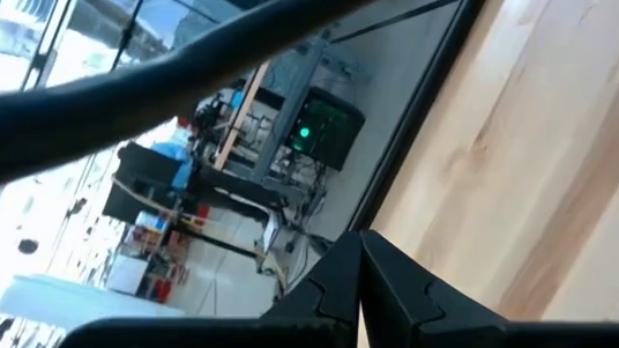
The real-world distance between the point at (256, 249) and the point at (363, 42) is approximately 229 centimetres.
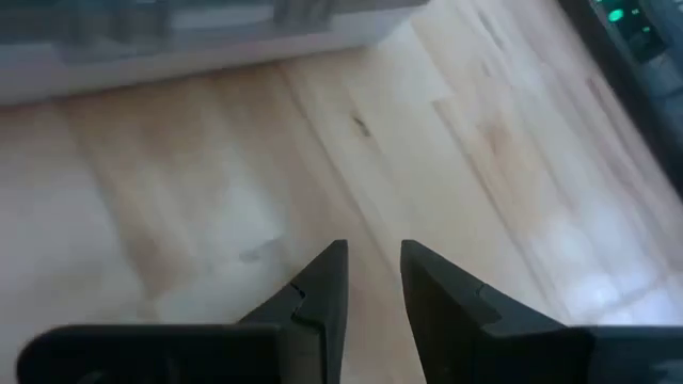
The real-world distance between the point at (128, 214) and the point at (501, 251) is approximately 16 centimetres.
